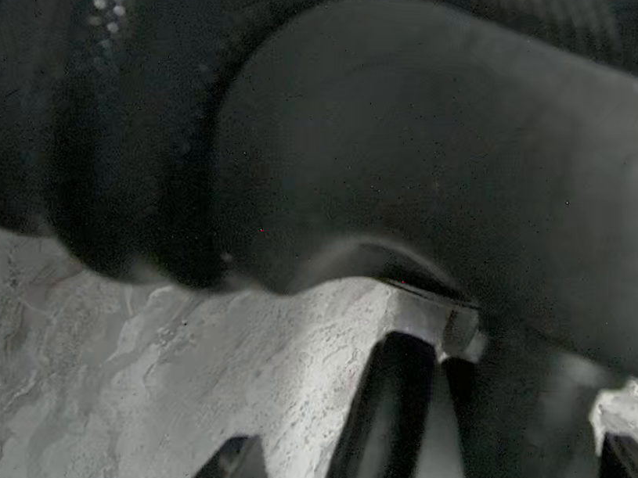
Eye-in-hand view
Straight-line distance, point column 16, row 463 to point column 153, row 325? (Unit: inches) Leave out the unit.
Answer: 5.1
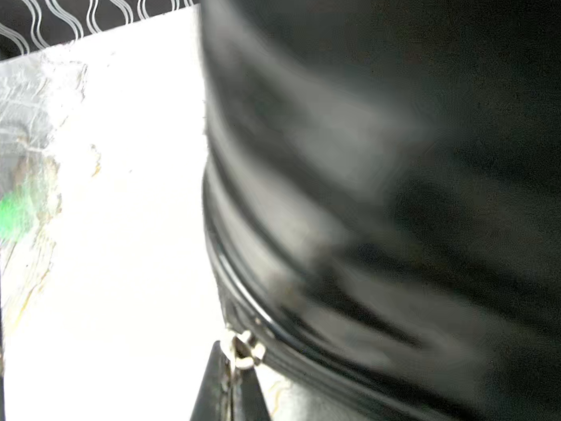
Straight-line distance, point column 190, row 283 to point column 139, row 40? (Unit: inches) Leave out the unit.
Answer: 12.3
